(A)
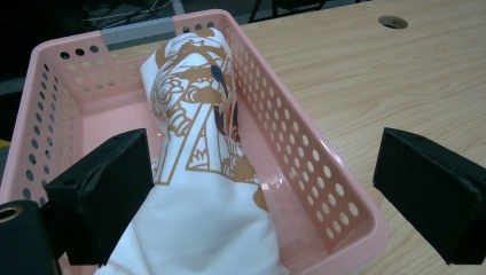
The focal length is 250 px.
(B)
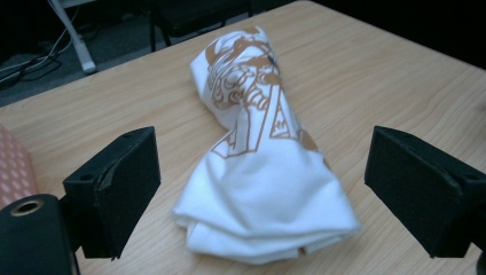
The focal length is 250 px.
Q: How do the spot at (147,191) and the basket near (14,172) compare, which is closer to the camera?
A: spot at (147,191)
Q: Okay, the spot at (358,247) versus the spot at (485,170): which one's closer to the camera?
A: spot at (358,247)
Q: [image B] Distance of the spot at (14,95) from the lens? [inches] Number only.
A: 53.2
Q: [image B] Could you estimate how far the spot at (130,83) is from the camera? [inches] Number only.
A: 14.7
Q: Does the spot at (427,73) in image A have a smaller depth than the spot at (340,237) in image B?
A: No.
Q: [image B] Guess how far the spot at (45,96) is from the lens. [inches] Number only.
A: 14.2
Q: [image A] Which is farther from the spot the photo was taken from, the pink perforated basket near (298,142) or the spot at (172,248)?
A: pink perforated basket near (298,142)
